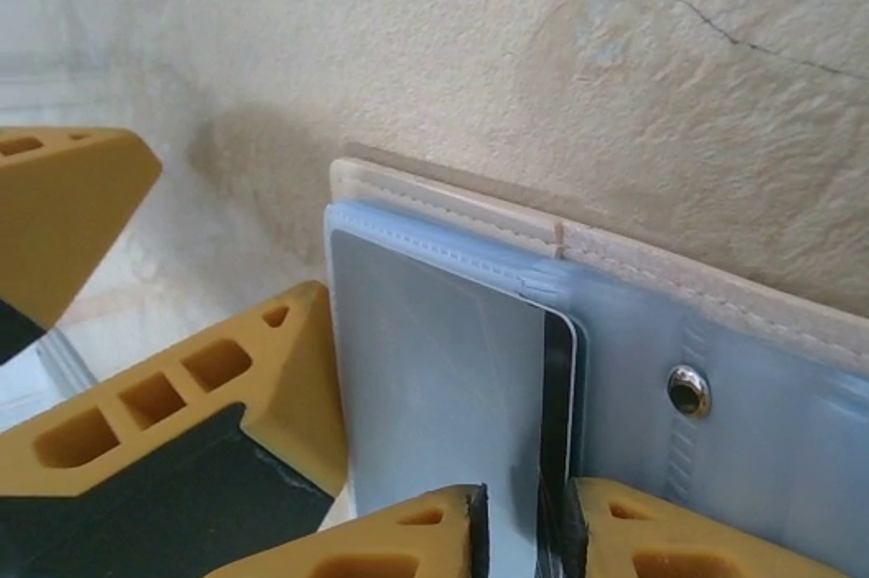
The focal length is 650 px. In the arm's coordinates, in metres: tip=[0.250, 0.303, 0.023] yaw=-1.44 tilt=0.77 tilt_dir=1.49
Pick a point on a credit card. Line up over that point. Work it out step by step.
Credit card: at (495, 379)
Spot straight below the gripper: (553, 493)
Gap right in the image ≈ -0.012 m
Gap up in the image ≈ 0.015 m
Image right, in the arm's axes = (cos(yaw), sin(yaw)) = (cos(-1.44), sin(-1.44)) = (0.130, -0.991)
Image up, in the arm's axes = (-sin(yaw), cos(yaw)) = (0.991, 0.130)
Move = gap right × image right + gap up × image up = -0.012 × (0.130, -0.991) + 0.015 × (0.991, 0.130) = (0.013, 0.014) m
Goal = tip + move = (0.250, 0.303) + (0.013, 0.014) = (0.263, 0.317) m
Length of the move = √(0.013² + 0.014²) = 0.019 m
Lined up already (within 0.02 m)? 0.019 < 0.02, so yes
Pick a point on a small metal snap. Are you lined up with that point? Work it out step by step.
Small metal snap: at (688, 391)
Spot straight below the gripper: (553, 493)
Gap right in the image ≈ 0.019 m
Gap up in the image ≈ 0.023 m
Image right, in the arm's axes = (cos(yaw), sin(yaw)) = (cos(-1.44), sin(-1.44)) = (0.130, -0.991)
Image up, in the arm's axes = (-sin(yaw), cos(yaw)) = (0.991, 0.130)
Move = gap right × image right + gap up × image up = 0.019 × (0.130, -0.991) + 0.023 × (0.991, 0.130) = (0.025, -0.016) m
Goal = tip + move = (0.250, 0.303) + (0.025, -0.016) = (0.275, 0.287) m
Length of the move = √(0.025² + (-0.016)²) = 0.030 m
Lined up (within 0.02 m)? 0.030 ≥ 0.02, so no
